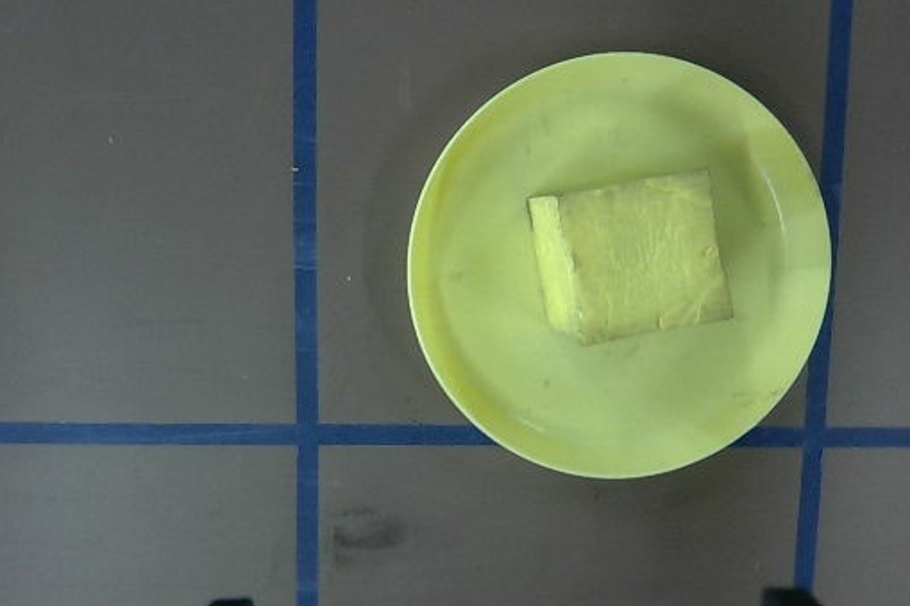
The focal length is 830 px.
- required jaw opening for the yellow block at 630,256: 76 millimetres.
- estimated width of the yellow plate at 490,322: 186 millimetres.
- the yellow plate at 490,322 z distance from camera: 371 millimetres.
